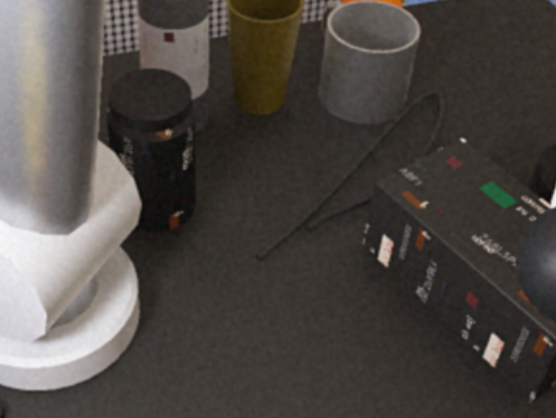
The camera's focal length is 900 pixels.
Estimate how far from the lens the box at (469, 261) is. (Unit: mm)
629
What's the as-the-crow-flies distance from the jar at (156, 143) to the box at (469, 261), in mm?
239
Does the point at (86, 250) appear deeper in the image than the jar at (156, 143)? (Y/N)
N
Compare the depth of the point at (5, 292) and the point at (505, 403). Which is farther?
point at (505, 403)
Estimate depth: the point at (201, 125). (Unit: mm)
817
